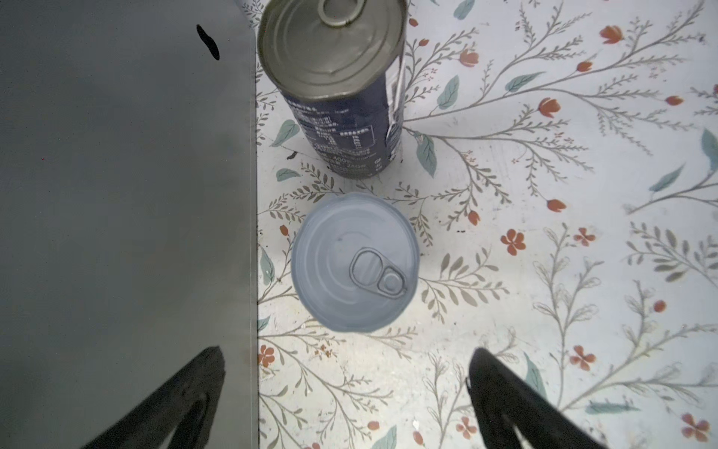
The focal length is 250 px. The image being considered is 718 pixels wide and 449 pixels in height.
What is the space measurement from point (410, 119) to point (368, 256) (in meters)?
0.131

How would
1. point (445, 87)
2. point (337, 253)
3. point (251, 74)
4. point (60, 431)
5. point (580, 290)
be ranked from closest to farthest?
point (60, 431) < point (337, 253) < point (580, 290) < point (445, 87) < point (251, 74)

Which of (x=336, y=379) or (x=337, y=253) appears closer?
(x=337, y=253)

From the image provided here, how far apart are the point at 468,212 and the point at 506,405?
0.466 feet

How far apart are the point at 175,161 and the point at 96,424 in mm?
116

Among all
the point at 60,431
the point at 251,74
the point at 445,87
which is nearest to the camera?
the point at 60,431

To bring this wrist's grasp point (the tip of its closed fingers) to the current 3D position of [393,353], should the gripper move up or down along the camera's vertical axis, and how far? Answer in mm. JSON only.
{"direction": "down", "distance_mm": 43}

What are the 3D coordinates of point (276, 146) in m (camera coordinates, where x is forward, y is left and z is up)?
(0.238, 0.065, 0.064)

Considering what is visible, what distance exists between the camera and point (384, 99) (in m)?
0.130

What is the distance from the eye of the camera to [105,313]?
10.3 cm

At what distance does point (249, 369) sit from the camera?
0.191 m

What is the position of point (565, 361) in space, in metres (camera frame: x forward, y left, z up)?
(0.166, -0.146, -0.088)

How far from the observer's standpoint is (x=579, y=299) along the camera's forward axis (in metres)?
0.171

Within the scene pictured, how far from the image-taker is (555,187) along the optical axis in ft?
0.612

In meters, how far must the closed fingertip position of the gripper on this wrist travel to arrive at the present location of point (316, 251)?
0.067

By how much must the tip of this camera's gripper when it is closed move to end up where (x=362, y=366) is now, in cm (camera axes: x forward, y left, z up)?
(9.4, -1.3, -5.3)

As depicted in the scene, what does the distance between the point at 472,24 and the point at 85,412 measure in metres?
0.336

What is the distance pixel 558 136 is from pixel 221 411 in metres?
0.300

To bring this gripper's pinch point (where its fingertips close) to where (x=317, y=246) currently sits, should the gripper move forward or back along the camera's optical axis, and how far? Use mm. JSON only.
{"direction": "forward", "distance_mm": 57}

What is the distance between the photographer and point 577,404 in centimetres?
16.1

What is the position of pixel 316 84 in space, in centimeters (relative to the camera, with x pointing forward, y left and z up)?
(11.9, 1.4, 5.9)

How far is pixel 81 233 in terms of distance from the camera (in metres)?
0.097

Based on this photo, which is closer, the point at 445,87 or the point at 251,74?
the point at 445,87

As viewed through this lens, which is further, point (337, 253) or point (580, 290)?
point (580, 290)

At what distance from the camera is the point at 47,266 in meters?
0.087

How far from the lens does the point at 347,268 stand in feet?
0.478

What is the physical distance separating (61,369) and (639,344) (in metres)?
0.297
